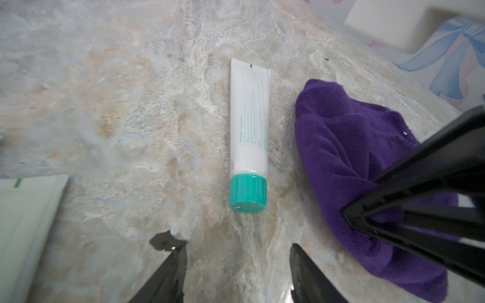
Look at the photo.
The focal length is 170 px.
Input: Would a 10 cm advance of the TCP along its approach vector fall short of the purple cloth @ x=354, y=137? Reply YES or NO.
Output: NO
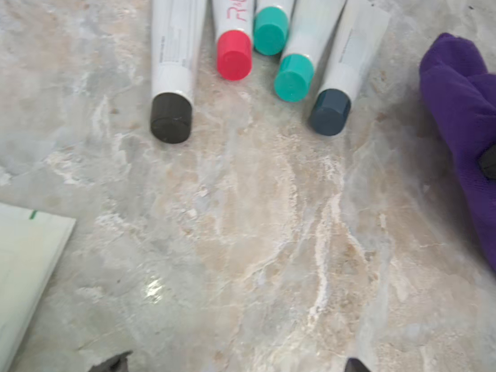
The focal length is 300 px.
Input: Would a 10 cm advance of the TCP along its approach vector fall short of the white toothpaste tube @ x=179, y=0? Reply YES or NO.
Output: YES
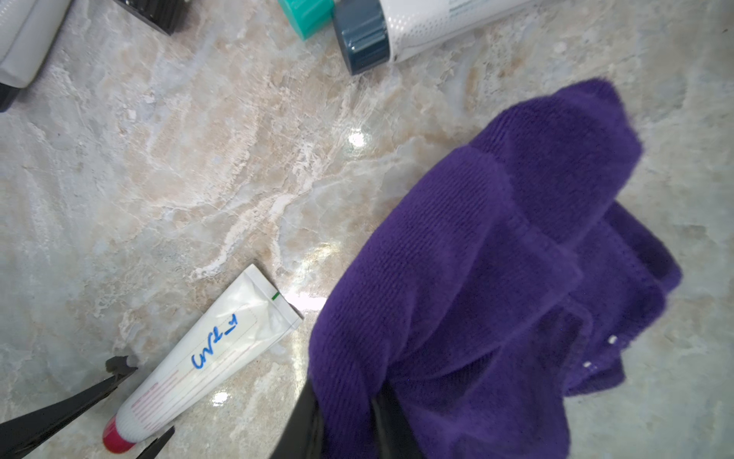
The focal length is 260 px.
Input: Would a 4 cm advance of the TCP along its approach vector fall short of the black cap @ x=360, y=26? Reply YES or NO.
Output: YES
